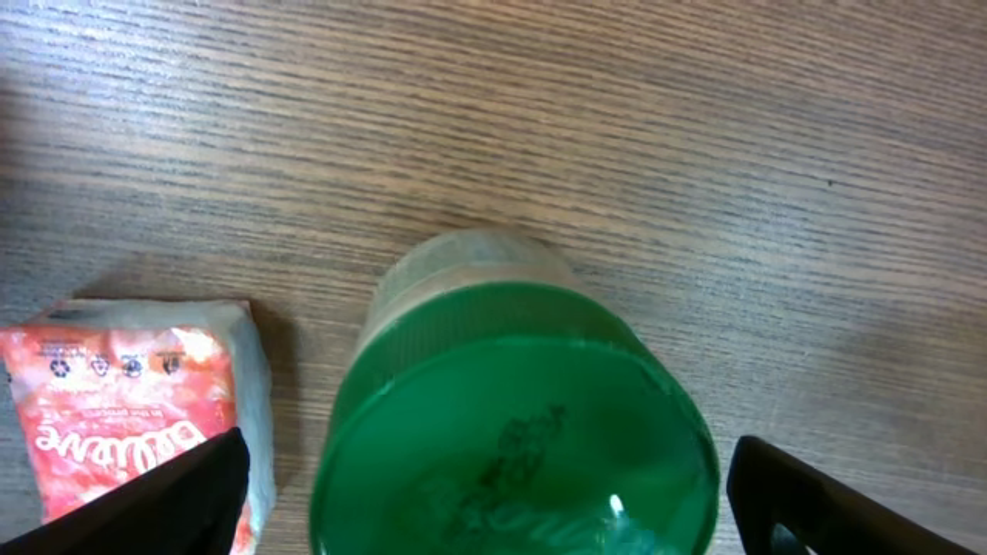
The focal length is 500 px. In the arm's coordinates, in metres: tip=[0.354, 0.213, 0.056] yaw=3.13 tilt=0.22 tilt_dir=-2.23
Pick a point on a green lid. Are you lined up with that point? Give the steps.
Green lid: pixel (517, 417)
Going straight down, the gripper lands at: (487, 460)
Offset right in the image ≈ 0.002 m
Offset up in the image ≈ 0.019 m
Image right, in the arm's axes = (cos(yaw), sin(yaw)) = (cos(3.13), sin(3.13)) = (-1.000, 0.012)
Image up, in the arm's axes = (-sin(yaw), cos(yaw)) = (-0.012, -1.000)
Move = offset right × image right + offset up × image up = 0.002 × (-1.000, 0.012) + 0.019 × (-0.012, -1.000) = (-0.002, -0.019) m
Goal = tip + move = (0.354, 0.213) + (-0.002, -0.019) = (0.352, 0.194) m
Distance to move = √((-0.002)² + (-0.019)²) = 0.019 m
Lined up (within 0.02 m)? 0.019 < 0.02, so yes
